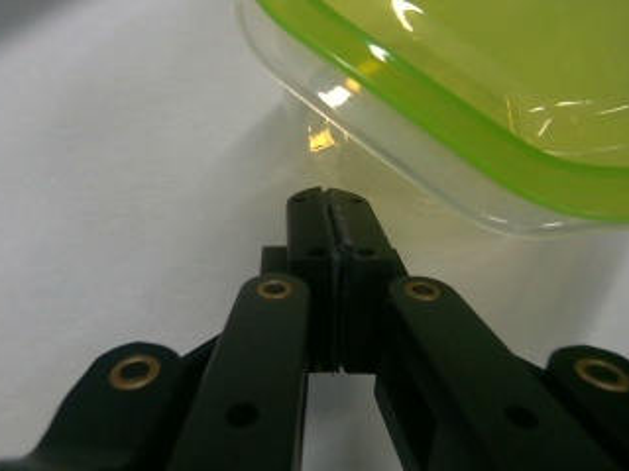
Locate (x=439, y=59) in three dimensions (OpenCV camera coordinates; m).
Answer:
(0.041, -0.059, 0.144)

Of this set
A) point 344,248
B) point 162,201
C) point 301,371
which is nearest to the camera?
point 301,371

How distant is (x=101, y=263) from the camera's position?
0.340 ft

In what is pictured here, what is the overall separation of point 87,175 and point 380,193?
78 mm

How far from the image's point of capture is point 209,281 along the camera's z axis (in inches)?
4.20

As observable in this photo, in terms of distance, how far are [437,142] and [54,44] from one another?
11.6cm

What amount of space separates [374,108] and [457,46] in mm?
54

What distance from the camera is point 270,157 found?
0.12m

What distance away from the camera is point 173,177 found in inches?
4.53

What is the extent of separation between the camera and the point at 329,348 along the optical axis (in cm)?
8.5

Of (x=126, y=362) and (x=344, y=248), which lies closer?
(x=126, y=362)

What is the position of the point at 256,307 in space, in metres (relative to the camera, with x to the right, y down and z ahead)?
(-0.010, 0.012, 0.072)

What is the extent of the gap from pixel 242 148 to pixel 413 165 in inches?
1.88

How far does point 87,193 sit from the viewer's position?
0.11 meters

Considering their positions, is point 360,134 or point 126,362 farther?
point 360,134

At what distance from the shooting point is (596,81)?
15.2 centimetres

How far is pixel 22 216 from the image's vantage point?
0.10m
